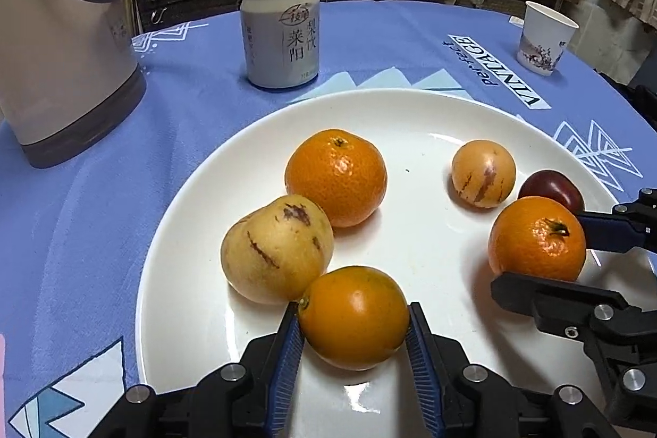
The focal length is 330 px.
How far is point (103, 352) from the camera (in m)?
0.120
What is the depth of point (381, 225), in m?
0.168
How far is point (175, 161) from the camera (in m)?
0.198
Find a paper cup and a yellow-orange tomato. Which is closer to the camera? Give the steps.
Paper cup: at (549, 31), depth ≈ 28.5 cm
Yellow-orange tomato: at (352, 313), depth ≈ 10.0 cm
Comparison: 10.0 < 28.5
Answer: yellow-orange tomato
